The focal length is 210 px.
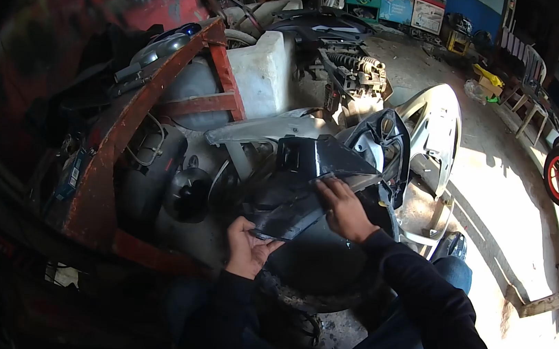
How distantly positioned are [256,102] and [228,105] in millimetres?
138

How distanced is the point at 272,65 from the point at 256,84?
121mm

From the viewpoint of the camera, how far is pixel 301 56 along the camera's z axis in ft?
4.511

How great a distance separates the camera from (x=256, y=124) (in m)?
0.824

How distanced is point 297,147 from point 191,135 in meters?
0.866

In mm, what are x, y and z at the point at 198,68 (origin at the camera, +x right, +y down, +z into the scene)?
(-375, -497, 849)

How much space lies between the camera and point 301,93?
1.283 metres

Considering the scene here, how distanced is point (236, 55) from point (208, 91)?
0.805 feet

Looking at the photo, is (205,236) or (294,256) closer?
(294,256)

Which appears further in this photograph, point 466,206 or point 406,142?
point 466,206

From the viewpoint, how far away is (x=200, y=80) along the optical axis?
897 mm

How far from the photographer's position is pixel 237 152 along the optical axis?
0.768 meters

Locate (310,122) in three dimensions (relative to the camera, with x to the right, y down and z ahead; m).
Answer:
(0.133, -0.231, 0.909)

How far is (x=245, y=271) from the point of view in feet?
1.046

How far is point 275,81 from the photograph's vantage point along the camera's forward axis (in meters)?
0.884

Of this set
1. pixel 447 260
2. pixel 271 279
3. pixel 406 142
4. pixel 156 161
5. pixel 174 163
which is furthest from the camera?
pixel 174 163

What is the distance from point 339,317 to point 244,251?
581 mm

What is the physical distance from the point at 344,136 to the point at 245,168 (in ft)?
1.319

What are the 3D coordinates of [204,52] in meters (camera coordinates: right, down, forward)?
(-0.329, -0.545, 0.783)

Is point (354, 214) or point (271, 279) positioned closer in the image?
point (354, 214)

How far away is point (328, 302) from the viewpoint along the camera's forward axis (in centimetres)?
51.2

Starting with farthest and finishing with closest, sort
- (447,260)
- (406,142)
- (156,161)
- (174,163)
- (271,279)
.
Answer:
(174,163) > (156,161) > (406,142) > (271,279) > (447,260)

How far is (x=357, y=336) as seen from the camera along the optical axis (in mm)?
584
